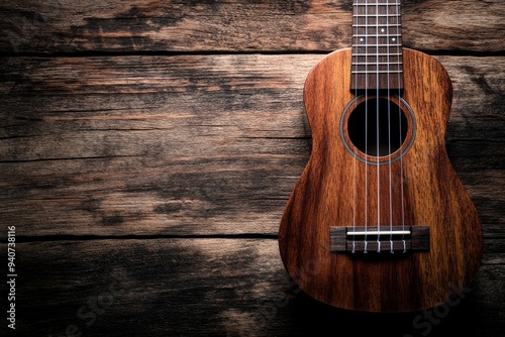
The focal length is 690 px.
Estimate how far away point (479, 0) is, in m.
0.71
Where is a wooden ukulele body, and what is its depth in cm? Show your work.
Pixel: (380, 200)
Opposite edges: (349, 48), (386, 311)
Size in the image = √((386 - 349)² + (311 - 48)²) = 266 px
Actual size ≈ 24.0 cm
Depth = focal length · actual size / size in the image = 690 · 24.0 / 266 = 62.3 cm
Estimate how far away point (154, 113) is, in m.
0.70
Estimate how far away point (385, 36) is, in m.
0.63
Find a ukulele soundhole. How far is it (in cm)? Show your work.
Pixel: (378, 128)
Opposite edges: (340, 126), (414, 130)
Size in the image = √((414 - 340)² + (130 - 126)²) = 74 px
Actual size ≈ 7.0 cm
Depth = focal length · actual size / size in the image = 690 · 7.0 / 74 = 65.3 cm
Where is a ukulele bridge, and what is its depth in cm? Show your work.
Pixel: (378, 239)
Opposite edges: (329, 239), (428, 238)
Size in the image = √((428 - 329)² + (239 - 238)²) = 99 px
Actual size ≈ 8.9 cm
Depth = focal length · actual size / size in the image = 690 · 8.9 / 99 = 62.0 cm
